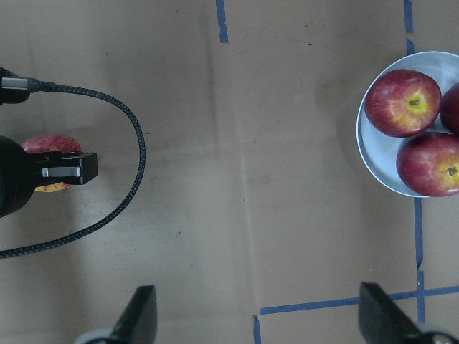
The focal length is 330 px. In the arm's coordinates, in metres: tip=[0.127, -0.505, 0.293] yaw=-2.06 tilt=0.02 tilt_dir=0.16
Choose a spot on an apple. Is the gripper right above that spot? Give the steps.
Apple: at (404, 99)
Spot straight below the gripper: (244, 199)
Gap right in the picture ≈ 0.176 m
Gap up in the picture ≈ 0.120 m
Picture right, in the arm's axes = (cos(yaw), sin(yaw)) = (cos(-2.06), sin(-2.06)) = (-0.470, -0.883)
Picture up, in the arm's axes = (-sin(yaw), cos(yaw)) = (0.883, -0.470)
Move = gap right × picture right + gap up × picture up = 0.176 × (-0.470, -0.883) + 0.120 × (0.883, -0.470) = (0.023, -0.212) m
Target = tip + move = (0.127, -0.505) + (0.023, -0.212) = (0.150, -0.717) m
Length of the move = √(0.023² + (-0.212)²) = 0.213 m
Lined up (within 0.02 m)? 0.213 ≥ 0.02, so no
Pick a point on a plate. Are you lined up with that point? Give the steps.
Plate: at (378, 148)
Spot straight below the gripper: (244, 199)
Gap right in the picture ≈ 0.178 m
Gap up in the picture ≈ 0.066 m
Picture right, in the arm's axes = (cos(yaw), sin(yaw)) = (cos(-2.06), sin(-2.06)) = (-0.470, -0.883)
Picture up, in the arm's axes = (-sin(yaw), cos(yaw)) = (0.883, -0.470)
Move = gap right × picture right + gap up × picture up = 0.178 × (-0.470, -0.883) + 0.066 × (0.883, -0.470) = (-0.025, -0.188) m
Target = tip + move = (0.127, -0.505) + (-0.025, -0.188) = (0.102, -0.693) m
Length of the move = √((-0.025)² + (-0.188)²) = 0.190 m
Lined up (within 0.02 m)? 0.190 ≥ 0.02, so no
